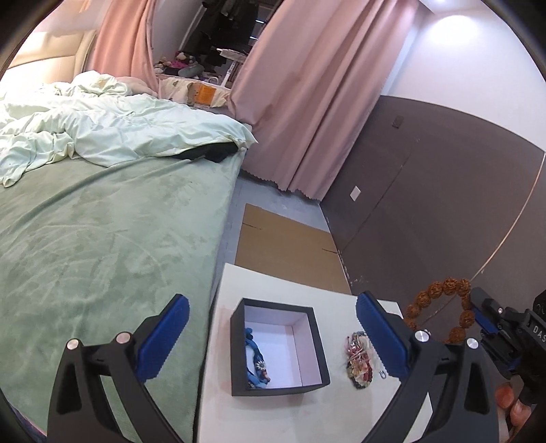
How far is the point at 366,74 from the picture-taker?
1154 millimetres

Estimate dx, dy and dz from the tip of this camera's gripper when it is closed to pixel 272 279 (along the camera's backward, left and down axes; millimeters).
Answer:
(-251, 1, 50)

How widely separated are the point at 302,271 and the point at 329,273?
7.69 inches

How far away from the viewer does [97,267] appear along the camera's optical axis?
231 mm

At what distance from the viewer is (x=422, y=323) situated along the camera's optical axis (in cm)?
64.2

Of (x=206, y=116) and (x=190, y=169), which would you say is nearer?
(x=190, y=169)

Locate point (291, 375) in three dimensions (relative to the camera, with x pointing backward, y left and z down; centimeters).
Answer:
(-24.7, -2.6, 20.1)

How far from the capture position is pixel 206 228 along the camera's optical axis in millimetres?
421

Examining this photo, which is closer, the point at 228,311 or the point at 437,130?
the point at 228,311

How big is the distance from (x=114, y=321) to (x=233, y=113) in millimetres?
1431

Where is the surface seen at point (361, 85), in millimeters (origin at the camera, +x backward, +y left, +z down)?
(-1221, -685, -1149)

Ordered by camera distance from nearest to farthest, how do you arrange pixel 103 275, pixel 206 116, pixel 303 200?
pixel 103 275 < pixel 206 116 < pixel 303 200

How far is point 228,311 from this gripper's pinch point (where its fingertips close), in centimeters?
19.3

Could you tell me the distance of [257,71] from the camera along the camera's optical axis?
3.612 feet

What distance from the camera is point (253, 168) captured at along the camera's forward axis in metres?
1.674

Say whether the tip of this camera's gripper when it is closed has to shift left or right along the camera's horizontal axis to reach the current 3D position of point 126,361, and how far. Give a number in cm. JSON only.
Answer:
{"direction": "left", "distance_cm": 5.0}

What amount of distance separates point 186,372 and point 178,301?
17.7 centimetres

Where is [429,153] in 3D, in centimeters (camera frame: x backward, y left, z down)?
(-82.0, -82.5, -42.3)

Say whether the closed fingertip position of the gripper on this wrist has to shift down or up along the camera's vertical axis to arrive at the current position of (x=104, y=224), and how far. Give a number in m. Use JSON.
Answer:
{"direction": "up", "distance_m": 0.051}

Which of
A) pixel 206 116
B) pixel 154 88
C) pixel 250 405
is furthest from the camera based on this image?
pixel 154 88

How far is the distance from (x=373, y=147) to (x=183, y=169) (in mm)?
1341

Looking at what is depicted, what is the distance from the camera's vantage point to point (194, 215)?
433mm

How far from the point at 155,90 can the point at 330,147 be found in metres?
1.522

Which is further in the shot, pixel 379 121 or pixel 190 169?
pixel 379 121

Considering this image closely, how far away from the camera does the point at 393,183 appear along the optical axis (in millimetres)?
1065

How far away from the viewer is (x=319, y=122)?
4.681 feet

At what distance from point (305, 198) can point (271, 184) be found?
0.354 m
